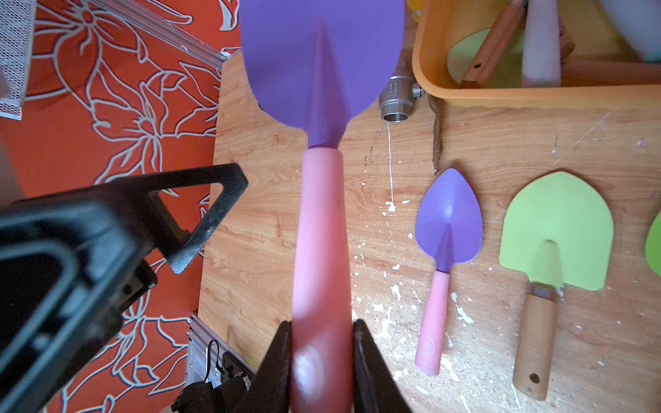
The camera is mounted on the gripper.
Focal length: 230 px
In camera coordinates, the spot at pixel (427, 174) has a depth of 29.9cm.
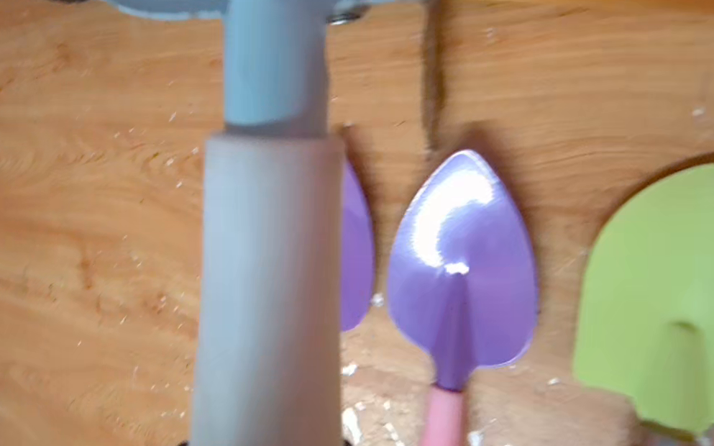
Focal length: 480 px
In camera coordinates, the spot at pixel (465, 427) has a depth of 27.3cm.
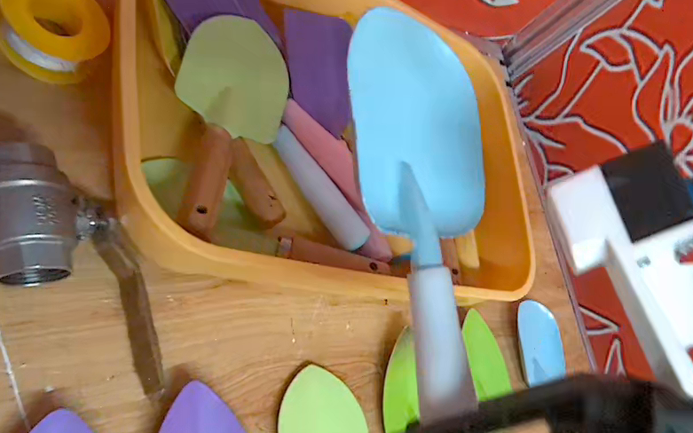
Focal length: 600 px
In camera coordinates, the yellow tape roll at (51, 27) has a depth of 42.5cm.
